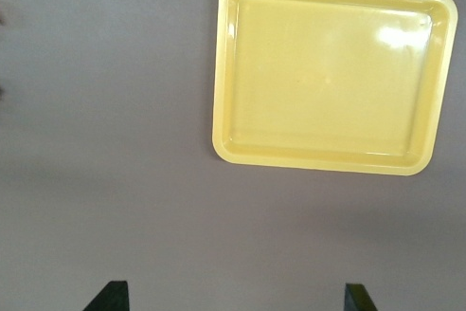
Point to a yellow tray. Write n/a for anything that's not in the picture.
x=333, y=70
